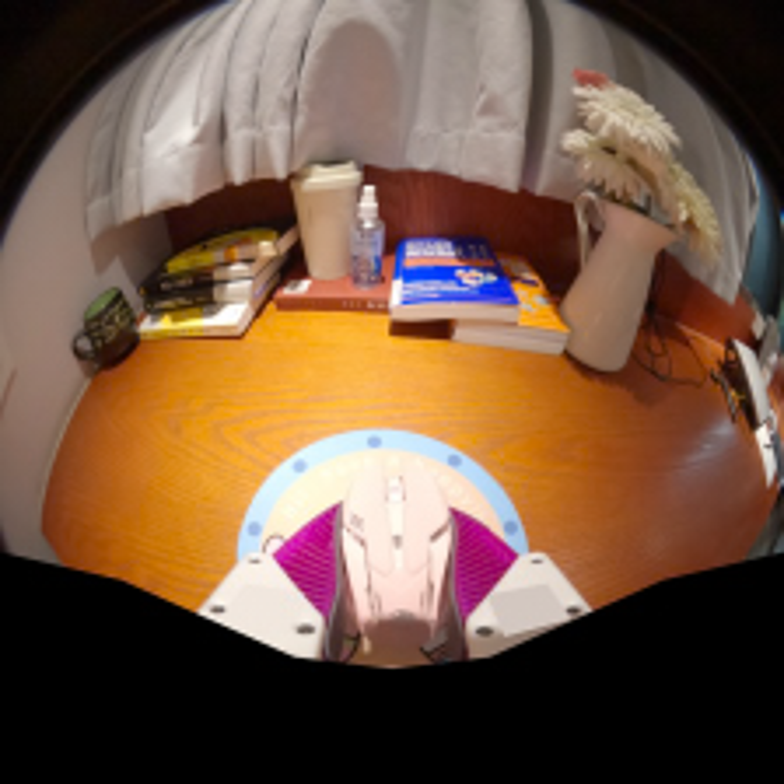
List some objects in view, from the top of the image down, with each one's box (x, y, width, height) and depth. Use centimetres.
1. white paper cup: [290, 161, 70, 119]; 30.0 cm
2. clear spray bottle: [350, 186, 35, 101]; 32.8 cm
3. white pitcher vase: [560, 192, 116, 179]; 29.3 cm
4. yellow book: [164, 228, 134, 45]; 33.7 cm
5. blue book: [388, 238, 130, 84]; 35.8 cm
6. yellow book: [497, 252, 73, 84]; 35.2 cm
7. orange book: [452, 252, 118, 102]; 32.9 cm
8. red book: [273, 256, 123, 59]; 38.3 cm
9. round blue mat: [238, 430, 290, 130]; 24.2 cm

